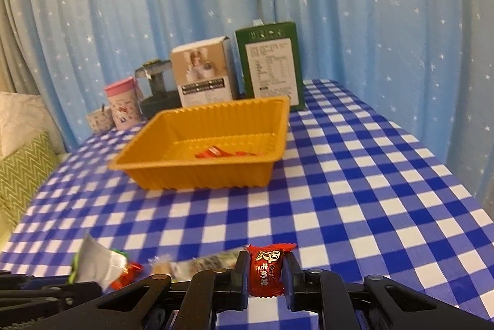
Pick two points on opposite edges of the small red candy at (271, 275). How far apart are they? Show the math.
Physical span: about 2.7 cm
Edges: (270, 245), (273, 297)
Span in the image = sqrt((273 - 270)^2 + (297 - 245)^2) = 52 px
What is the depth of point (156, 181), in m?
0.404
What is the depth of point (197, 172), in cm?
37.3
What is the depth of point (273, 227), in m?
0.323
